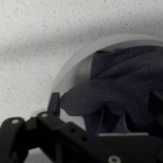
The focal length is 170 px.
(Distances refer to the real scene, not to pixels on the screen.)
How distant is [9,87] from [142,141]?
244 mm

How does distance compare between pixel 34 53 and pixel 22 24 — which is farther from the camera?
pixel 34 53

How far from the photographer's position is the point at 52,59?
262mm

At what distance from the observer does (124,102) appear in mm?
195

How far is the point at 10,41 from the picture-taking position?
0.237 metres

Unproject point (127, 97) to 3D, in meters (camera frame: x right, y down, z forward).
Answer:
(0.055, 0.019, 0.199)

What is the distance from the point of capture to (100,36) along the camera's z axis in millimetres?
253

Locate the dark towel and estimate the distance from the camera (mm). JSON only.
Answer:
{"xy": [130, 84], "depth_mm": 210}

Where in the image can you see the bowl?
(71,70)

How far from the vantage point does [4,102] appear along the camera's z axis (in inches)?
11.53

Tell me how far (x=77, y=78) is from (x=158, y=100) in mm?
161

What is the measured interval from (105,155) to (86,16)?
0.669 ft

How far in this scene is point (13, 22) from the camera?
224 mm

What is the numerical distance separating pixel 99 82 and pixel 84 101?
3.4cm

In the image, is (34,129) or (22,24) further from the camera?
(22,24)

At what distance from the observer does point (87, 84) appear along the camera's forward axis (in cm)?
22.4

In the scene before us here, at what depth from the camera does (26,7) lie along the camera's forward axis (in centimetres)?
21.6

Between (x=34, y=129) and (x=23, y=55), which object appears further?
(x=23, y=55)

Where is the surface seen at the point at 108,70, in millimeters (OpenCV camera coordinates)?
(39, -15, 239)
